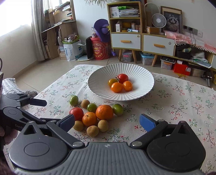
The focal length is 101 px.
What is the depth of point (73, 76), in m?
0.438
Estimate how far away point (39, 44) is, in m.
1.603
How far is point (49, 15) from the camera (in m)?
1.507
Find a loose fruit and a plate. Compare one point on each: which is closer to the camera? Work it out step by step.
Loose fruit: pixel (94, 114), depth ≈ 23.0 cm
Plate: pixel (141, 80), depth ≈ 31.0 cm
Depths: 23.0 < 31.0
Closer to the camera: loose fruit
